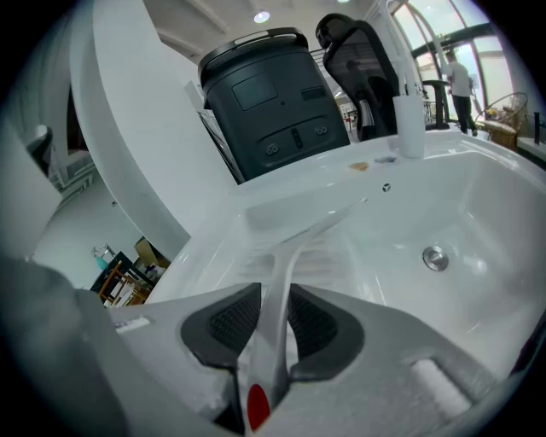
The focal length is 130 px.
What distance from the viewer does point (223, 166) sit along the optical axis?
347 millimetres

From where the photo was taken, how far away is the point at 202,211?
0.252m

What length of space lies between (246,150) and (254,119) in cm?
13.5

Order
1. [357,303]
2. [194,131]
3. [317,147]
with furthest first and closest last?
[317,147] → [194,131] → [357,303]

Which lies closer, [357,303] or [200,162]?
[357,303]

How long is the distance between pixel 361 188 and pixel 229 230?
0.245m

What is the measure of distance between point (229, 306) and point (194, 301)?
0.022 m

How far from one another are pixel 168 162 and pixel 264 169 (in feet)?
1.318

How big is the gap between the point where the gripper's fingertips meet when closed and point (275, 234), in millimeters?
144

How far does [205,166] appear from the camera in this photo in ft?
0.917

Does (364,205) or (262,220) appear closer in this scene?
(364,205)

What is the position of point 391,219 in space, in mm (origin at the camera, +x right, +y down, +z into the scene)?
(190, 2, 167)

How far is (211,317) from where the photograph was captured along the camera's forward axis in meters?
0.052

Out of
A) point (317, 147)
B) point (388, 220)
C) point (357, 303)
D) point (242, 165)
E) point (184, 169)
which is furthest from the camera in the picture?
point (242, 165)

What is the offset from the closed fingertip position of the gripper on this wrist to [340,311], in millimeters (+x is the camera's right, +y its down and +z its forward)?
(43, -1, -49)

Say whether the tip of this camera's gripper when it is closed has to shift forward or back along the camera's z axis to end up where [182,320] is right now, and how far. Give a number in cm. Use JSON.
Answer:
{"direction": "back", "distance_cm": 6.2}

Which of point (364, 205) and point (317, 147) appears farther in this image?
point (317, 147)

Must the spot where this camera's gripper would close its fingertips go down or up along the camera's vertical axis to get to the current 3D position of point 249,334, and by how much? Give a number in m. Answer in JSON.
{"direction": "down", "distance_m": 0.043}

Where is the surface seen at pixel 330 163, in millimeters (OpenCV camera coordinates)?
(117, -116, 245)

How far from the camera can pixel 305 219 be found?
23.2 centimetres

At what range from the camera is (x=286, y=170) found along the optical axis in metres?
0.295

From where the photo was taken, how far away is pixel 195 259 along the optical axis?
0.175m

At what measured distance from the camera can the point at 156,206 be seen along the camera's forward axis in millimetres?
182

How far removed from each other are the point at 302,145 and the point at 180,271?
0.575 meters

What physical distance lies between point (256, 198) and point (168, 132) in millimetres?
238

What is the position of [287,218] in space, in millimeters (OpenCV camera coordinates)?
(23, -1, 244)

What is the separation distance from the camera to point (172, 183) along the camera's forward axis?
0.646 ft
